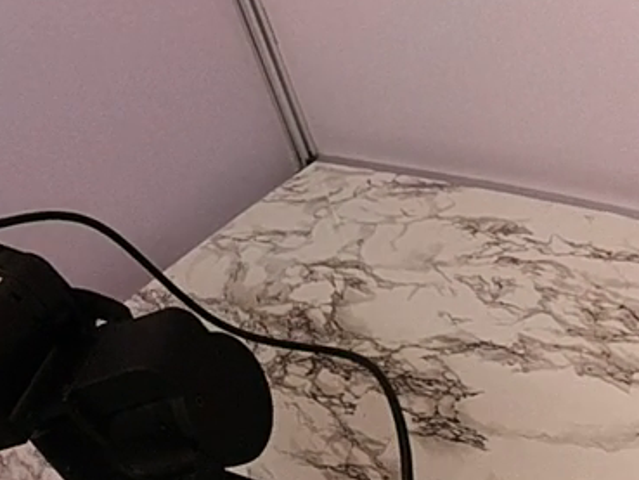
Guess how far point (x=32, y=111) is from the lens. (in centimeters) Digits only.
73.0
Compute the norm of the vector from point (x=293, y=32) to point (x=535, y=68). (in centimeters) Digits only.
40.9
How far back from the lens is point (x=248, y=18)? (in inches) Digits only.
36.4
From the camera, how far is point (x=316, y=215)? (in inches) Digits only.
31.7
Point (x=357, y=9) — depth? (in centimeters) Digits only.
76.7
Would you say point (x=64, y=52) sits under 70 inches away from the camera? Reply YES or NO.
YES
